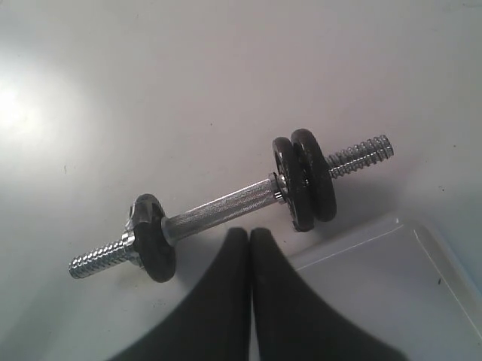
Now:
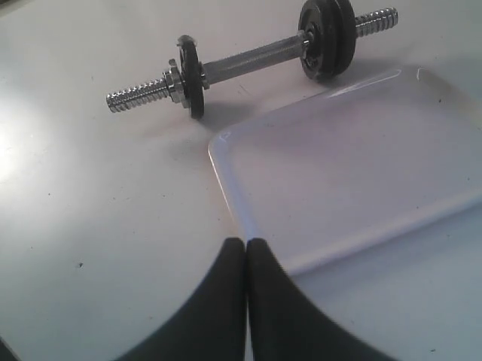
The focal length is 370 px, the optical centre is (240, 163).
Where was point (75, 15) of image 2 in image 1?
[37, 64]
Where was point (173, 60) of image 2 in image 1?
[123, 232]
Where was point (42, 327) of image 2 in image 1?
out of view
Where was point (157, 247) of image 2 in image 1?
out of view
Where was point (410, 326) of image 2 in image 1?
out of view
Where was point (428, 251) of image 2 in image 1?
out of view
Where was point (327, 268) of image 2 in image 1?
out of view
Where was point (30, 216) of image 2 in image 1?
out of view
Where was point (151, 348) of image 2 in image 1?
on the gripper
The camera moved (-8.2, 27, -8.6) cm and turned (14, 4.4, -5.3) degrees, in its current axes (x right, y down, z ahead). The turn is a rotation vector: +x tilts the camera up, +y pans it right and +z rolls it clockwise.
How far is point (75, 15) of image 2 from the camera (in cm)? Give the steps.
Match in image 1: (37, 64)
Lens distortion: small
Corrected for the turn = (37, 64) rotated by (-14, -4.4, 5.3) degrees = (14, 135)
Shift in y = 135 - 15 = 120 px
Pixels from centre = 135 - 163 = -28 px
Depth = (focal length * move down - pixels from centre * move ahead) / shift = (370 * 27 - (-28) * (-8.6)) / 120 = (9990 - 240.8) / 120 = 9749.2 / 120 = 81.2 cm
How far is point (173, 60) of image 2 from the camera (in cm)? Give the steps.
Match in image 1: (123, 232)
Lens distortion: small
Corrected for the turn = (123, 232) rotated by (-14, -4.4, 5.3) degrees = (69, 322)
Shift in y = 322 - 60 = 262 px
Pixels from centre = 322 - 163 = 159 px
Depth = (focal length * move down - pixels from centre * move ahead) / shift = (370 * 27 - 159 * (-8.6)) / 262 = (9990 - (-1367.4)) / 262 = 11357.4 / 262 = 43.3 cm
